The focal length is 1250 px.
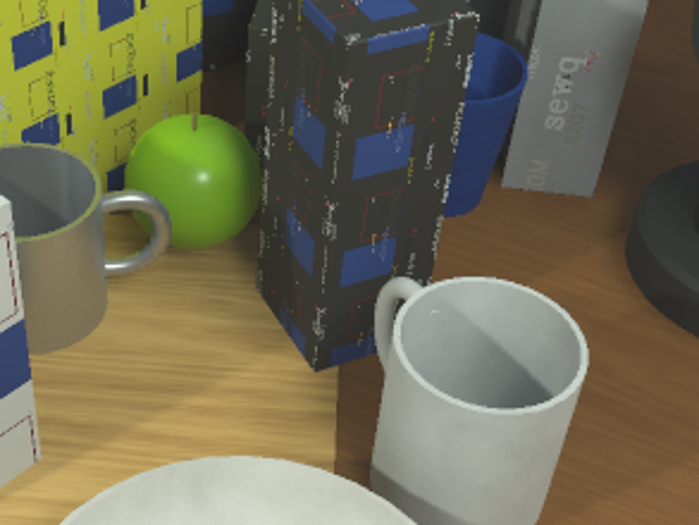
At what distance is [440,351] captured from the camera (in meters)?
0.60

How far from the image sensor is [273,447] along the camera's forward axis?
0.61 metres

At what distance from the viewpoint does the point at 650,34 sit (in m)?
0.94

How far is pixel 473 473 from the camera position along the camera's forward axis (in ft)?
1.76

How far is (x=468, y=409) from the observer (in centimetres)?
51.3

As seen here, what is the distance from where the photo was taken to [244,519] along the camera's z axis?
54.9 cm

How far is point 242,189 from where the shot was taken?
26.89 inches

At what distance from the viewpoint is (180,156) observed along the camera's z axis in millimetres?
672

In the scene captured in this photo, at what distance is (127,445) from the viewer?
1.981 feet
